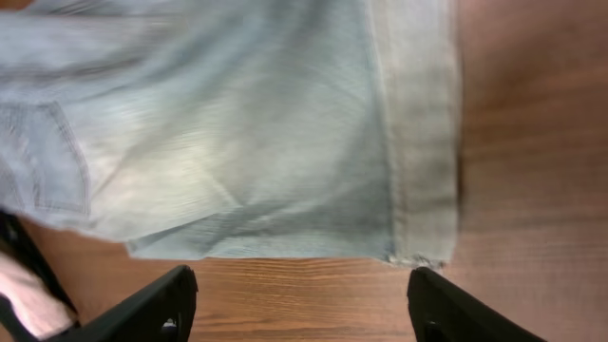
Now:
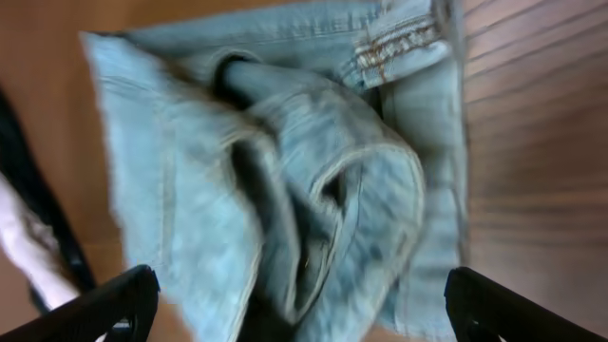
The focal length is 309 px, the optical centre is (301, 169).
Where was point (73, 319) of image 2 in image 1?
on the gripper
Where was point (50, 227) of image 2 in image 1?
out of view
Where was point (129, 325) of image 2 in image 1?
on the gripper
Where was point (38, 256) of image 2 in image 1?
out of view
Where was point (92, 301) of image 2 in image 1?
on the gripper
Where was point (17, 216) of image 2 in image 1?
out of view
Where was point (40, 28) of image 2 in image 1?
out of view
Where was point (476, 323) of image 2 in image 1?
on the gripper
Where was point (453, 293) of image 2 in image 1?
on the gripper
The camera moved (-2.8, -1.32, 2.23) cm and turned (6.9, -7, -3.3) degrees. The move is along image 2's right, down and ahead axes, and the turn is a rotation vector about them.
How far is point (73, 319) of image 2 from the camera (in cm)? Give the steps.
Match in image 1: it moves with the camera, so can't triangulate
Estimated depth ≈ 6.2 cm
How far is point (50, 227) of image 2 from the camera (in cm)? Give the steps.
Match in image 1: out of view, so can't triangulate
Estimated depth ≈ 49.3 cm
